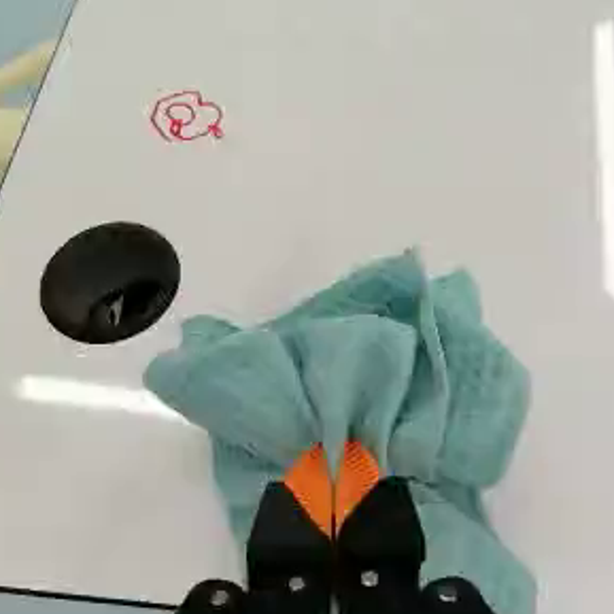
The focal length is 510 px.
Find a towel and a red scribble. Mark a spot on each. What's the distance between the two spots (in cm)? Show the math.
Towel: at (387, 362), depth ~ 18.7 cm
Red scribble: at (179, 117), depth ~ 37.6 cm
Offset across the image ~ 23.0 cm
Depth offset = 37.6 - 18.7 = 18.9 cm
Distance = sqrt(offset across the image**2 + depth offset**2) = sqrt(23.0**2 + 18.9**2) = 29.8 cm
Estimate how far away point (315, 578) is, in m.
0.127
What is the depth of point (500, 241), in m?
0.335
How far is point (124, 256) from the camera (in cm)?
33.3
